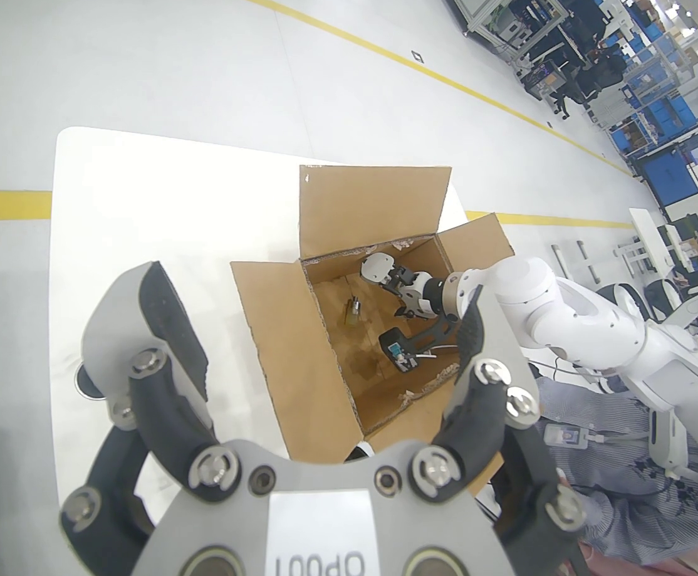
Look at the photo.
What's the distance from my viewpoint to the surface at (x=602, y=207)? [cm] 475.2 cm.
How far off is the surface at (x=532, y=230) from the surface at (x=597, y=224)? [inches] 91.3 in.
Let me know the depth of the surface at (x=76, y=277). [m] 0.377 m.
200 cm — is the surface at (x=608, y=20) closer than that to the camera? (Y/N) N.
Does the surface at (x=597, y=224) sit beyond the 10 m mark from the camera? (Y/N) N.
